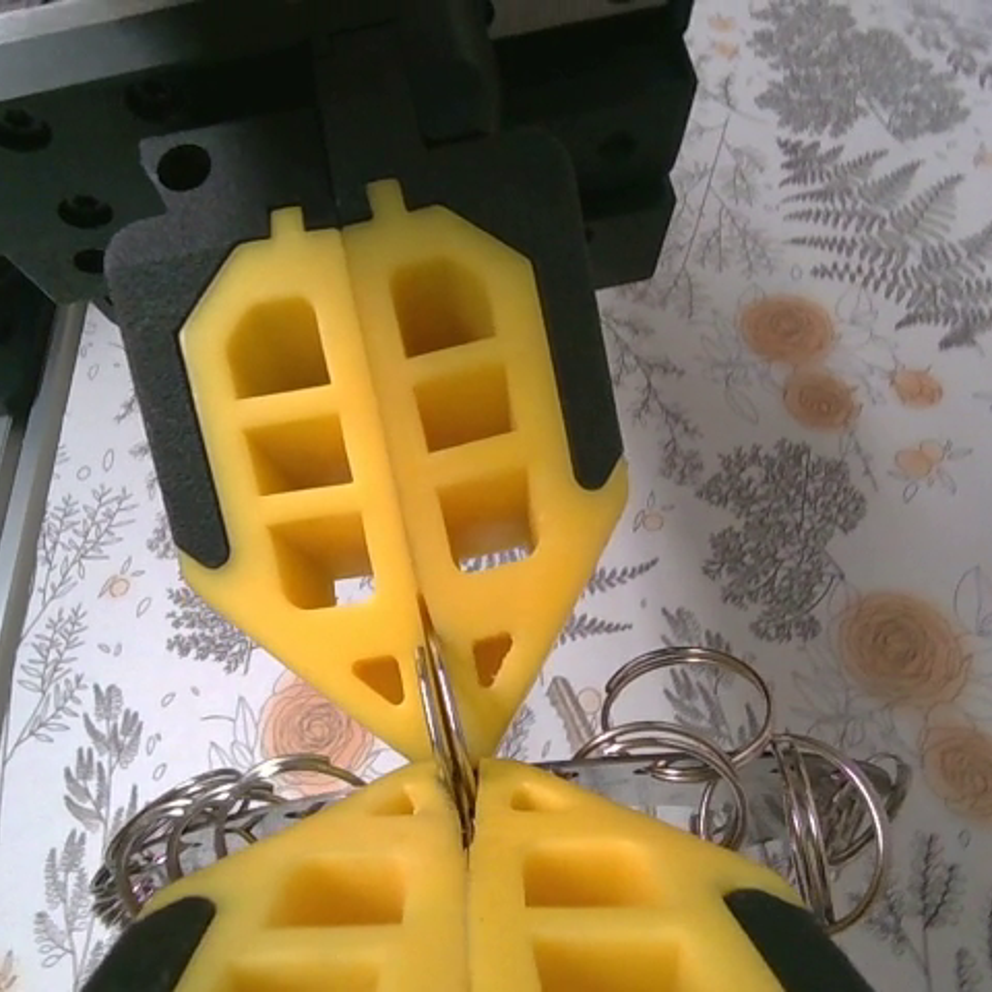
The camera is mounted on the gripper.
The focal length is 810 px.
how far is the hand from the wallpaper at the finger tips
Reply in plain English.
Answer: 12.1 in from the fingertips.
